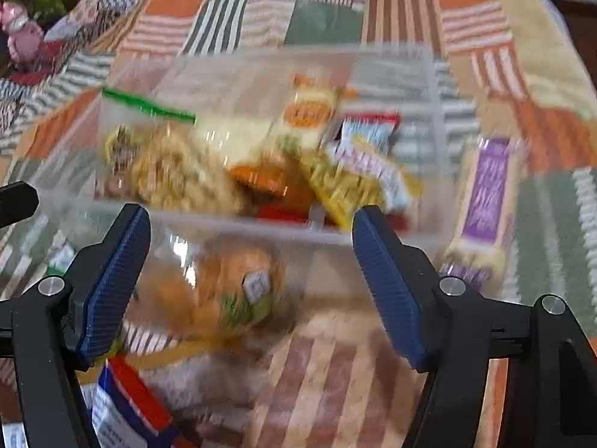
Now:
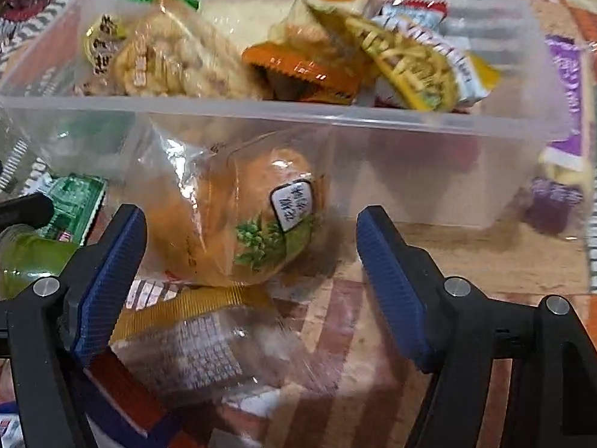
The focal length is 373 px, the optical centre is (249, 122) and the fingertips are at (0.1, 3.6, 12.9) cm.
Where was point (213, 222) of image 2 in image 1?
[206, 295]
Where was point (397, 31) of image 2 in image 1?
[340, 161]
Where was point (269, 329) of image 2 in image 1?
[245, 368]
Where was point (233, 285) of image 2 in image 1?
[218, 336]
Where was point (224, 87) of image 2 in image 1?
[214, 198]
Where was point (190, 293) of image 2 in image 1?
[188, 342]
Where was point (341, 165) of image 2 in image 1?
[293, 260]
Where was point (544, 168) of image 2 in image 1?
[459, 256]
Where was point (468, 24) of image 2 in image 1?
[419, 129]
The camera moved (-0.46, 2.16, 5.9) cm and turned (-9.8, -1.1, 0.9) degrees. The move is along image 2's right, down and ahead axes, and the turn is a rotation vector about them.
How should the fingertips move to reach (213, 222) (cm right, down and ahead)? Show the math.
Match in image 1: (206, 295)
Lens distortion: too large to triangulate
Estimated depth: about 10.9 cm
Right of the camera = (x - centre x) * depth / focal length = (213 - 249) * 10.9 / 373 = -1.1 cm
Down from the camera = (y - centre y) * depth / focal length = (222 - 122) * 10.9 / 373 = 2.9 cm
From the fingertips = (right, down, depth) - fingertips = (-1.1, 2.9, 10.9) - (0.1, 3.6, 12.9) = (-1.2, -0.7, -2.0) cm
Between the fingers? maybe
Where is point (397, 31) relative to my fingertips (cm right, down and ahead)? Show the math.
Match in image 1: (340, 161)
Lens distortion: too large to triangulate
Estimated depth: about 12.4 cm
Right of the camera: about 5.3 cm
Down from the camera: about -3.3 cm
From the fingertips = (right, down, depth) - fingertips = (5.3, -3.3, 12.4) - (0.1, 3.6, 12.9) = (5.2, -6.9, -0.5) cm
Between the fingers? no
